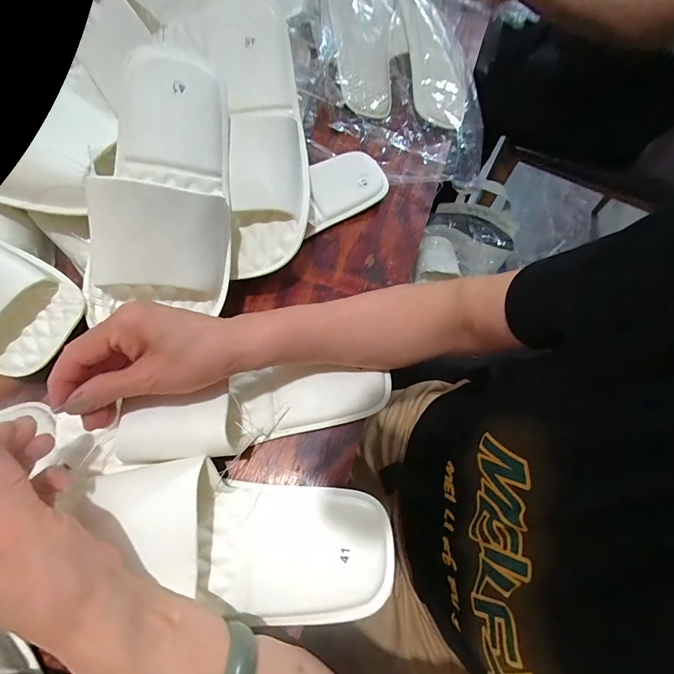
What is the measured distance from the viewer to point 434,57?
46.4 centimetres

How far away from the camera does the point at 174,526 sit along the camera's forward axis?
0.249 meters

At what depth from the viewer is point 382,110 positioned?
487mm

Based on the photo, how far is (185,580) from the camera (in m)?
0.237

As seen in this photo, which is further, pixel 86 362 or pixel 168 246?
pixel 168 246

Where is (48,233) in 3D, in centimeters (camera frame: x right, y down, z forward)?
(-26.9, -9.7, 33.9)

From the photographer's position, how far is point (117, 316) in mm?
224

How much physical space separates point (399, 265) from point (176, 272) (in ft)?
0.753

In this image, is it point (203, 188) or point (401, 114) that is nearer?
point (203, 188)

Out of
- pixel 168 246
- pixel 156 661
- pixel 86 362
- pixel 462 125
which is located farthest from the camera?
pixel 462 125

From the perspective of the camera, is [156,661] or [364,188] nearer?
[156,661]

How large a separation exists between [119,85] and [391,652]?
0.597 metres

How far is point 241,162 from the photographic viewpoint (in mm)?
323

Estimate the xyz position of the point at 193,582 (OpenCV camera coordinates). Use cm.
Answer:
(-9.4, 16.0, 23.7)

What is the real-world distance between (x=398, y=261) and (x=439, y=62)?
0.922 feet

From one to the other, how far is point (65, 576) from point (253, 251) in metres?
0.263

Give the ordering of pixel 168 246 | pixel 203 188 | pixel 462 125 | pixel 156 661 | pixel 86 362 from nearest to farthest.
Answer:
pixel 156 661 < pixel 86 362 < pixel 168 246 < pixel 203 188 < pixel 462 125

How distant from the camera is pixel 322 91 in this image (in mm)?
425

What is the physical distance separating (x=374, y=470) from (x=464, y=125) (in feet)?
1.481

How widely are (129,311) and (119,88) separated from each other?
0.199 metres

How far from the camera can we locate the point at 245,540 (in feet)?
0.884

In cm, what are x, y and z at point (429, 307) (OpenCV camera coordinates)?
(8.0, -2.5, 31.3)

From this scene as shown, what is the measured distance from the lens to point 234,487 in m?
0.286
